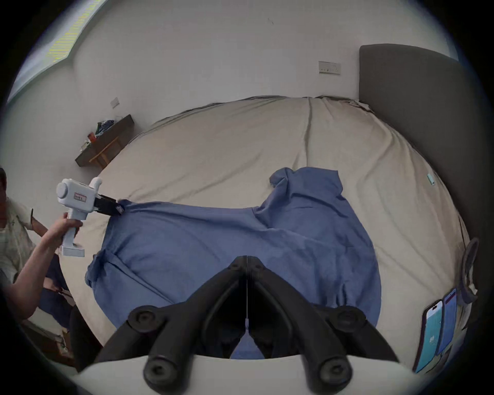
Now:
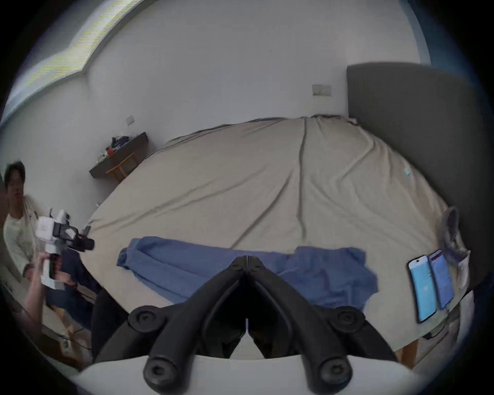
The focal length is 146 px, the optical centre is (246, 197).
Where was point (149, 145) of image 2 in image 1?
[135, 127]
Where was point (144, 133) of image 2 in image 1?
[129, 116]
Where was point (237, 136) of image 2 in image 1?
[228, 116]
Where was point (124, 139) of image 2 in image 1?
[109, 123]
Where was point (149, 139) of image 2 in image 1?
[135, 121]
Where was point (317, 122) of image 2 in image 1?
[324, 104]
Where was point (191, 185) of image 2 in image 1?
[162, 179]
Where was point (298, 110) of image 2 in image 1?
[301, 90]
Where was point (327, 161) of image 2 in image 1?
[342, 154]
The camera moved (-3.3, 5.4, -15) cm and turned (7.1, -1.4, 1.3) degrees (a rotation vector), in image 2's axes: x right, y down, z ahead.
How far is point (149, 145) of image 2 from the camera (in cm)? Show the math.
Match in image 1: (135, 127)
Lens distortion: too large to triangulate
Depth by eye ≈ 160.2 cm
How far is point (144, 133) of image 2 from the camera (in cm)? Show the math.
Match in image 1: (129, 116)
Lens distortion: too large to triangulate
Depth by eye ≈ 147.6 cm
